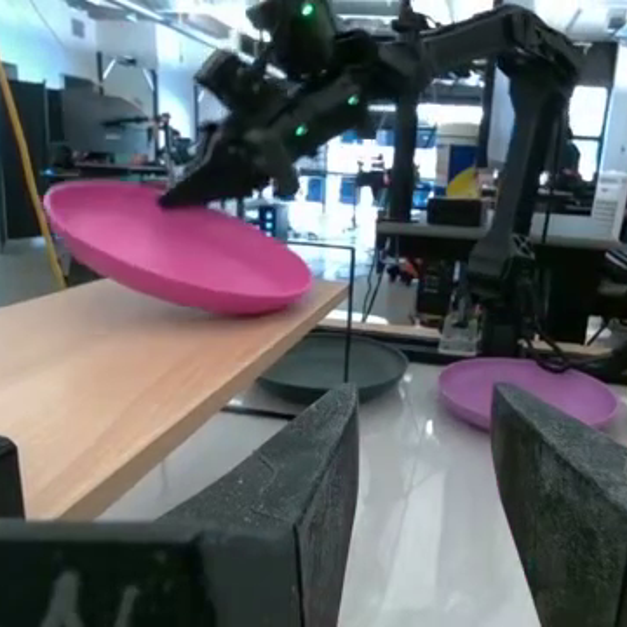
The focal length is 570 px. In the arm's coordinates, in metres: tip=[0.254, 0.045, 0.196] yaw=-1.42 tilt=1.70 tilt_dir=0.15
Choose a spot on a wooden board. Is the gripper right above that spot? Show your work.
Wooden board: at (89, 371)
Spot straight below the gripper: below the picture
Offset right in the picture ≈ -0.160 m
Offset up in the picture ≈ 0.182 m
Picture right, in the arm's axes = (cos(yaw), sin(yaw)) = (cos(-1.42), sin(-1.42)) = (0.150, -0.989)
Picture up, in the arm's axes = (-sin(yaw), cos(yaw)) = (0.989, 0.150)
Move = offset right × picture right + offset up × picture up = -0.160 × (0.150, -0.989) + 0.182 × (0.989, 0.150) = (0.156, 0.186) m
Target = tip + move = (0.254, 0.045) + (0.156, 0.186) = (0.410, 0.231) m
Length of the move = √(0.156² + 0.186²) = 0.243 m
Lined up (within 0.02 m)? 0.243 ≥ 0.02, so no
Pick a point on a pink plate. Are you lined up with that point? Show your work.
Pink plate: at (187, 255)
Spot straight below the gripper: below the picture
Offset right in the picture ≈ -0.170 m
Offset up in the picture ≈ 0.374 m
Picture right, in the arm's axes = (cos(yaw), sin(yaw)) = (cos(-1.42), sin(-1.42)) = (0.150, -0.989)
Picture up, in the arm's axes = (-sin(yaw), cos(yaw)) = (0.989, 0.150)
Move = offset right × picture right + offset up × picture up = -0.170 × (0.150, -0.989) + 0.374 × (0.989, 0.150) = (0.344, 0.224) m
Target = tip + move = (0.254, 0.045) + (0.344, 0.224) = (0.598, 0.269) m
Length of the move = √(0.344² + 0.224²) = 0.411 m
Lined up (within 0.02 m)? 0.411 ≥ 0.02, so no
